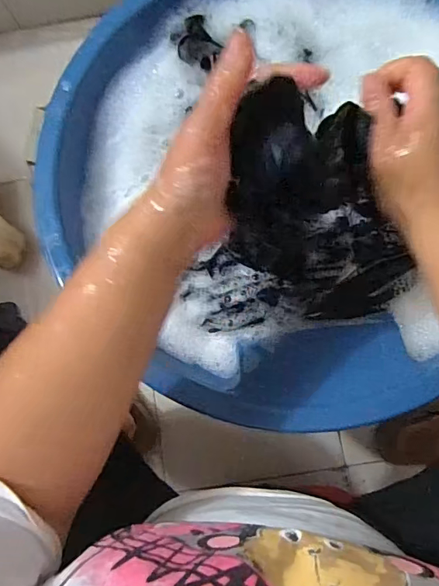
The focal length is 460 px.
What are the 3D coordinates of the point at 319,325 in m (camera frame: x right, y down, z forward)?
(0.098, 0.034, 0.432)

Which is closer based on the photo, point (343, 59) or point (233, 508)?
point (233, 508)

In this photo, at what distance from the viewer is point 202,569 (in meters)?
0.202

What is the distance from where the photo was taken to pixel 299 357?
42.3cm

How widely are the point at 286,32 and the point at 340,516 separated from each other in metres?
0.486

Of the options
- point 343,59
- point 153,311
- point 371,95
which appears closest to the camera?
point 153,311

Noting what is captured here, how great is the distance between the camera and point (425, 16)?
0.478 meters

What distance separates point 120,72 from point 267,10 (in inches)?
6.86

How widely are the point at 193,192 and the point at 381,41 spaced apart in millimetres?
342

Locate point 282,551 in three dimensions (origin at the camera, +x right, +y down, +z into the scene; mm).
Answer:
(33, 133, 220)

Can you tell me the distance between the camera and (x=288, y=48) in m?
0.511

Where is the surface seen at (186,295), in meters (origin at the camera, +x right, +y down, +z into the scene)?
(-0.031, 0.006, 0.456)

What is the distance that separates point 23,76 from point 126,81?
0.624 meters

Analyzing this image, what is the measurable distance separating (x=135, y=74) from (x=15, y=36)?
62.9 cm

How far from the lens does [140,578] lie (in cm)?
20.1

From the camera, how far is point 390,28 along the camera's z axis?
48.1 cm

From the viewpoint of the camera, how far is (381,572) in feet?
0.693

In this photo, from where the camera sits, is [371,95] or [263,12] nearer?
[371,95]

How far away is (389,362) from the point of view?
16.28 inches

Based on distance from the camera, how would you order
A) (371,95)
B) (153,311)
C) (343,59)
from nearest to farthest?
(153,311) → (371,95) → (343,59)

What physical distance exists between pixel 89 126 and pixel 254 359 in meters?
0.288

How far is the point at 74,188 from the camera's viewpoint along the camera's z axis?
1.526ft
